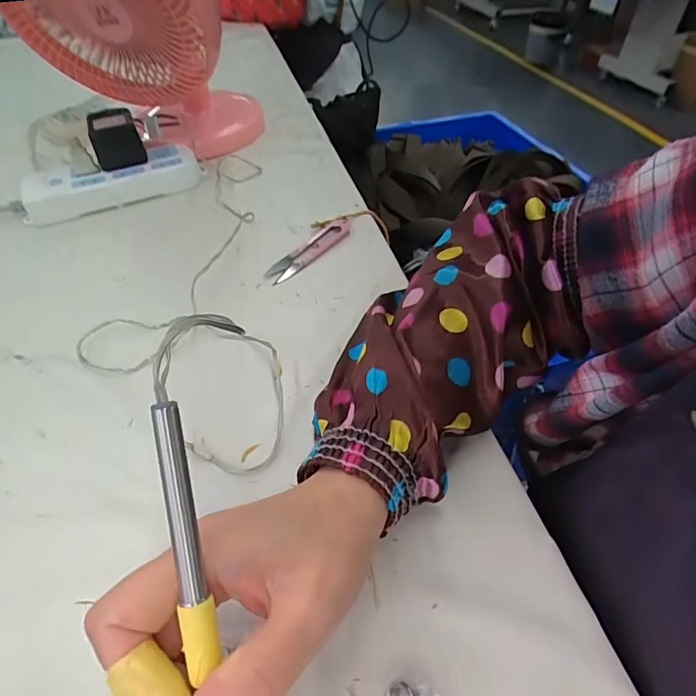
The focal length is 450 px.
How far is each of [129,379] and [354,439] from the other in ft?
0.66

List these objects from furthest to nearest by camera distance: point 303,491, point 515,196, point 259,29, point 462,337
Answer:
point 259,29
point 515,196
point 462,337
point 303,491

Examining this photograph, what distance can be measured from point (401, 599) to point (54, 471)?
22.5cm

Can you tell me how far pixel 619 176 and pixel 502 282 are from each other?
0.09m

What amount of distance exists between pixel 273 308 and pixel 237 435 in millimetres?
123

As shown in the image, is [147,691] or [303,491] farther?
[303,491]

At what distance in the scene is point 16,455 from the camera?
29.4 cm

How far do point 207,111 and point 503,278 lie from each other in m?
0.55

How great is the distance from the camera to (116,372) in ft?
1.11

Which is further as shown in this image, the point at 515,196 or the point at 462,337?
the point at 515,196

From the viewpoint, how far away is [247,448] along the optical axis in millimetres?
292

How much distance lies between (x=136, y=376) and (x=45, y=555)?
0.13 metres

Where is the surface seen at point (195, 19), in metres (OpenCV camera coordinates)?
(-0.173, -0.372, 0.513)

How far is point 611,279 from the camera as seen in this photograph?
25.0cm

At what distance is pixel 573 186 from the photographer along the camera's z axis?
0.90m

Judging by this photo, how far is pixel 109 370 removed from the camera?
34.0 centimetres

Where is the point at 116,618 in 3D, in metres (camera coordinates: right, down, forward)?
(-0.073, 0.085, 0.143)

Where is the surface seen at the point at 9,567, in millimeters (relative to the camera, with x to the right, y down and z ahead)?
(-183, 119, 244)

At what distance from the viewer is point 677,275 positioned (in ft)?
0.72

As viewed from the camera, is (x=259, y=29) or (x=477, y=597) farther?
(x=259, y=29)

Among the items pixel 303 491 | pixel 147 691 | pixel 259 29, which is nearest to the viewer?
pixel 147 691

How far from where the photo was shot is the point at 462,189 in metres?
0.88

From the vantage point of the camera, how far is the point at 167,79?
55.2 centimetres
